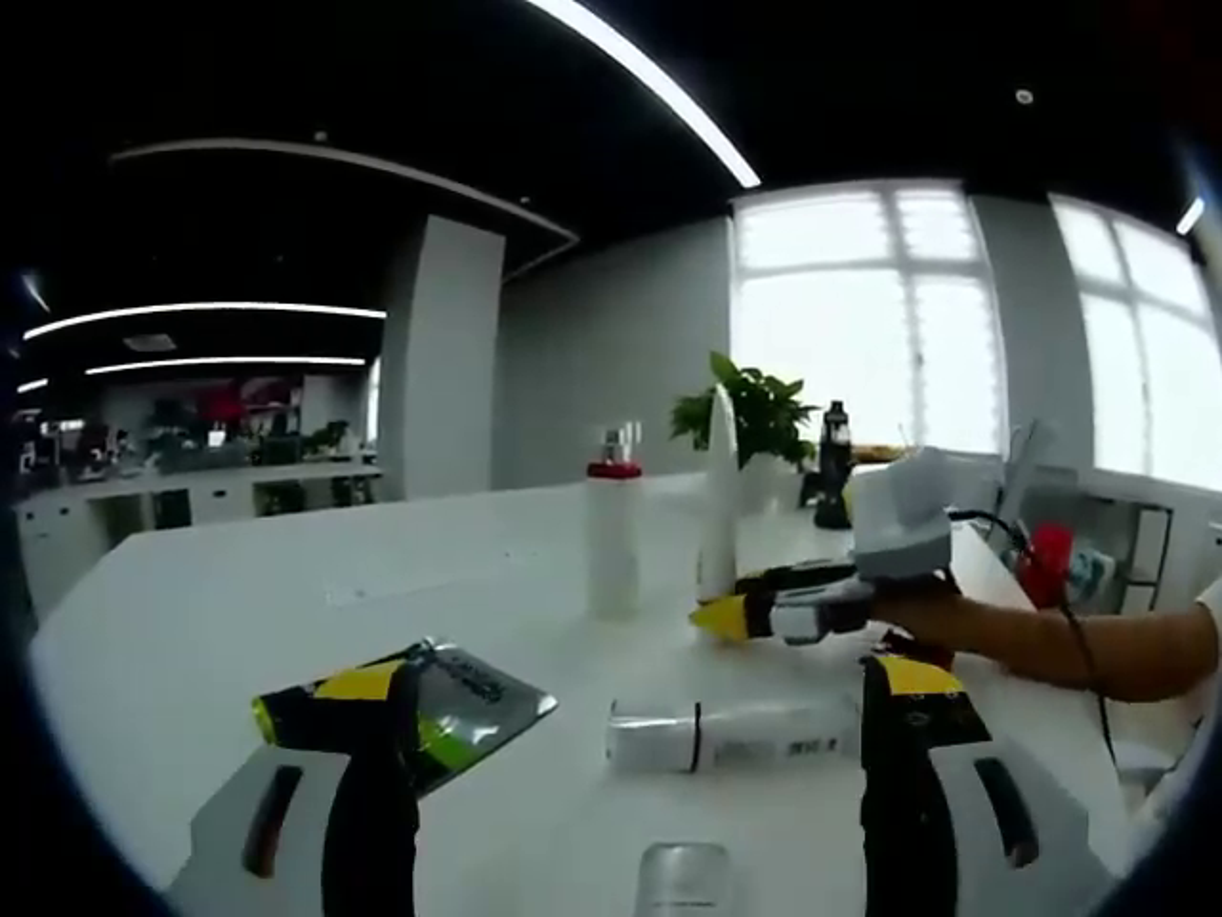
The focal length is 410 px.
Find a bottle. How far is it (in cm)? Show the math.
Location: (613, 478)
Edges: (586, 521), (636, 522)
Span in the image = sqrt((636 - 586)^2 + (522 - 521)^2) = 50 px
Physical span: about 4.1 cm
Distance = focal length * physical span / span in the image = 410 * 4.1 / 50 = 33.6 cm
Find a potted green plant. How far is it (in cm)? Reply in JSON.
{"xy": [770, 415], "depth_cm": 89.4}
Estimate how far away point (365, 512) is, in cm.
70.4
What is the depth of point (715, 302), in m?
2.387
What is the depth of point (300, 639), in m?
0.216
